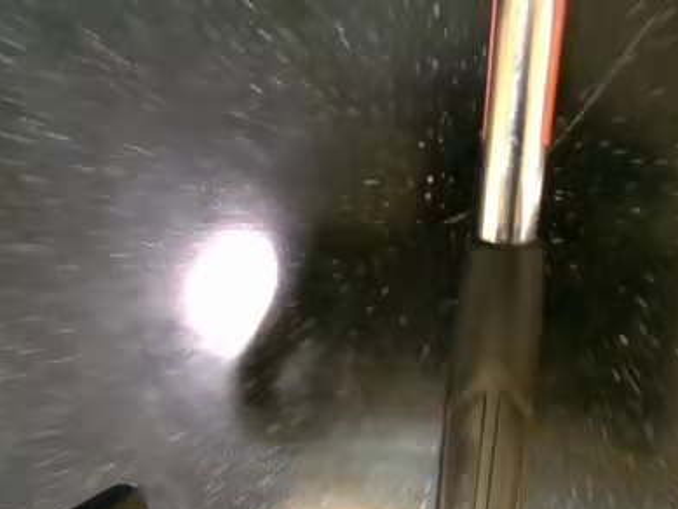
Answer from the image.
I need the distance from the fingertips to the dark grip. Roughly is fine.
Answer:
about 2 centimetres
How far are the fingers' ends from the metal shaft? Roughly is fine.
Answer:
about 7 centimetres
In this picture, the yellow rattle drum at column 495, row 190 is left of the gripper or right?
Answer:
I'd need a view that shows the yellow rattle drum, and this one doesn't.
